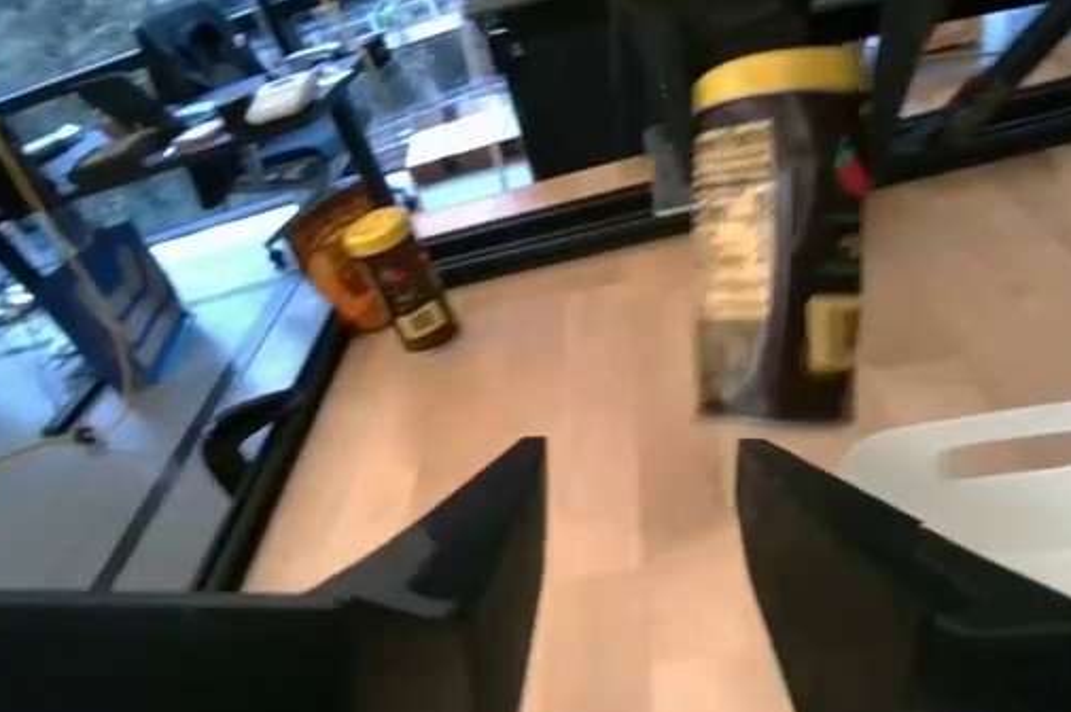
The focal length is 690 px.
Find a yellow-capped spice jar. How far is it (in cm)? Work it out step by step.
Position in the image: (380, 242)
Edge pixels: (366, 214), (436, 347)
Span in pixels = sqrt((436 - 366)^2 + (347 - 214)^2) = 150 px
Physical span ≈ 11.3 cm
Depth = focal length * physical span / span in pixels = 690 * 11.3 / 150 = 52.0 cm
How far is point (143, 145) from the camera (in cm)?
186.8
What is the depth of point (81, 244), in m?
2.365
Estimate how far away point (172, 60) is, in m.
2.502
